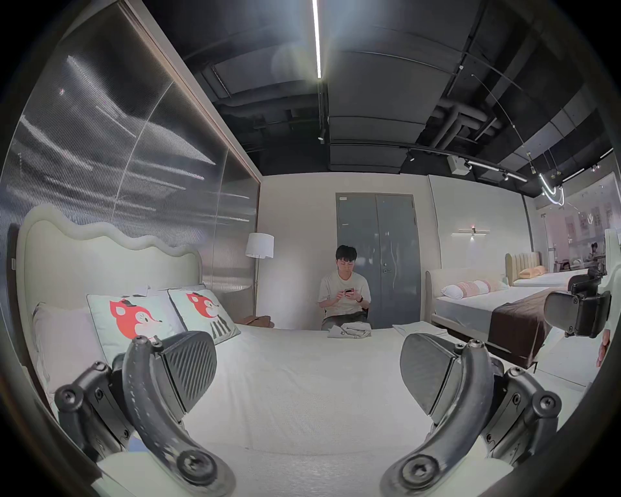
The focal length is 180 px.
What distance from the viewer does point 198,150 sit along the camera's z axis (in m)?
1.492

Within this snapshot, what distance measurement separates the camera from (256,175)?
3.044 m

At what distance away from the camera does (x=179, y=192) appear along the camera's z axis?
1293 mm

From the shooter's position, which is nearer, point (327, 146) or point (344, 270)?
point (344, 270)

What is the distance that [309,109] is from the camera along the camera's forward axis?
8.629 feet

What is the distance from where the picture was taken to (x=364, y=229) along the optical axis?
2.982 m

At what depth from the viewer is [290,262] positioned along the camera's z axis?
9.813 feet

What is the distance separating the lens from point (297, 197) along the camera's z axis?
3.166 meters

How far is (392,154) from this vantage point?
8.388ft

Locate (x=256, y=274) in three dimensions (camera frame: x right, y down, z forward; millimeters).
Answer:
(-913, 448, 2988)

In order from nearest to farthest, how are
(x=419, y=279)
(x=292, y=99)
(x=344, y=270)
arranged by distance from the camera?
(x=344, y=270), (x=292, y=99), (x=419, y=279)

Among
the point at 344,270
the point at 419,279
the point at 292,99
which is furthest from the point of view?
the point at 419,279

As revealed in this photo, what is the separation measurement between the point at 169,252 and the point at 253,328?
87.8cm

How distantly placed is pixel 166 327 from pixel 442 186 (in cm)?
430.2

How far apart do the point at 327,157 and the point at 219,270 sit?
251.6 centimetres

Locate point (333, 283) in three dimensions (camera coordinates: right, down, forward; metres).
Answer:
(0.234, 0.368, 1.863)

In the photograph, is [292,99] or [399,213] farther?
[399,213]

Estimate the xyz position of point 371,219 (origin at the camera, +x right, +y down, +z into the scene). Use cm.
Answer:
(103.3, -49.4, 299.4)

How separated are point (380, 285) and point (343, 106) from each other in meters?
2.629

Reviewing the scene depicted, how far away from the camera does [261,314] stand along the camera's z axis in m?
2.889

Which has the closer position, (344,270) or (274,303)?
(344,270)

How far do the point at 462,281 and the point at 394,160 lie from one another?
7.886ft

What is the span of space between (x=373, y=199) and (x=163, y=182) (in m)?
3.010
